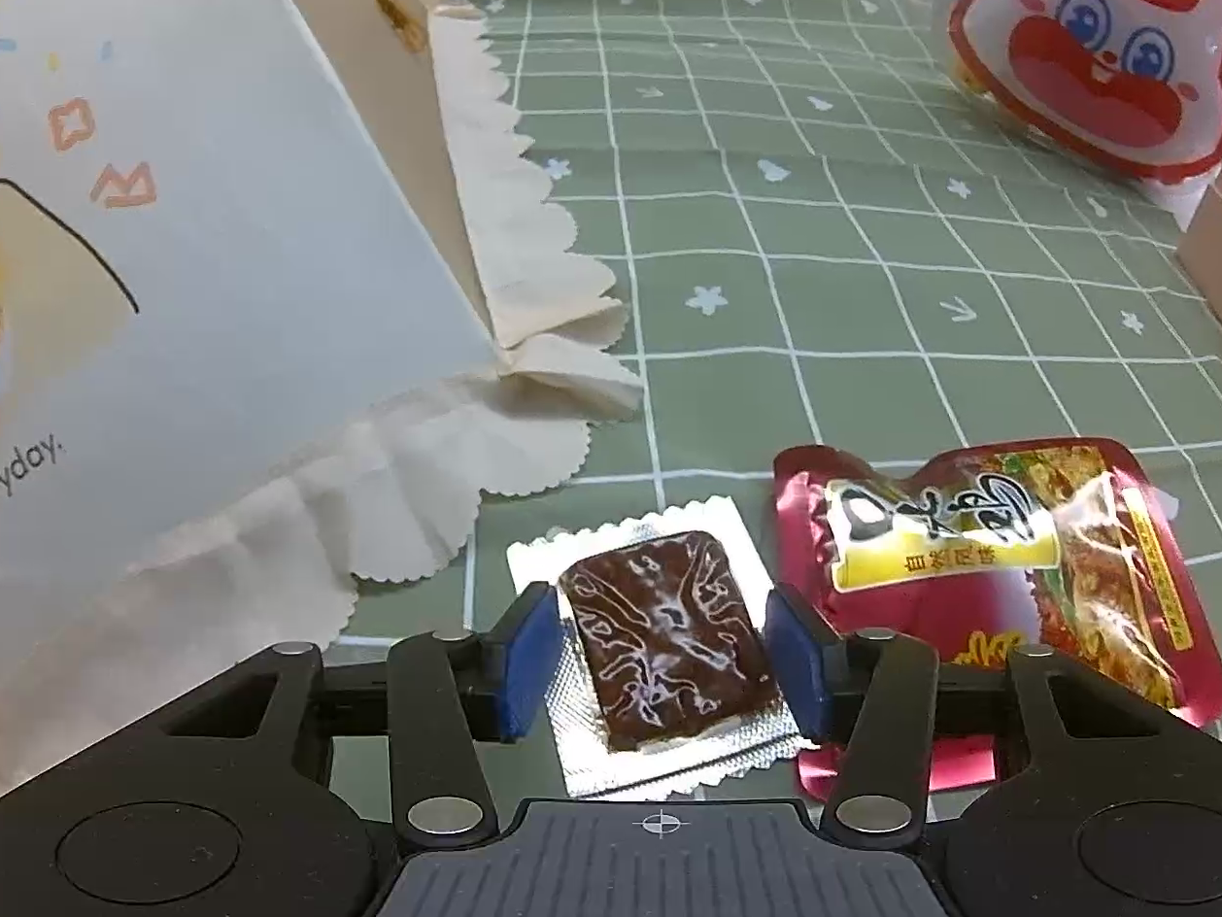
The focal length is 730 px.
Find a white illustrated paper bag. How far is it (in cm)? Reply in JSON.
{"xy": [122, 177], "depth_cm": 12.8}
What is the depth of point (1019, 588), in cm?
16.2
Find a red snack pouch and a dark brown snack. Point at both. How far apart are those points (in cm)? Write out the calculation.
Red snack pouch: pixel (997, 575), depth ≈ 16.5 cm
Dark brown snack: pixel (666, 643), depth ≈ 16.2 cm
Offset across the image ≈ 8.3 cm
Depth offset = 16.5 − 16.2 = 0.3 cm
Total distance = √(offset across the image² + depth offset²) = √(8.3² + 0.3²) = 8.3 cm
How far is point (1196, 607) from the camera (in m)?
0.162
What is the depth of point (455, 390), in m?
0.202
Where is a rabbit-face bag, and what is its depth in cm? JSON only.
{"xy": [1103, 12], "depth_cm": 32.0}
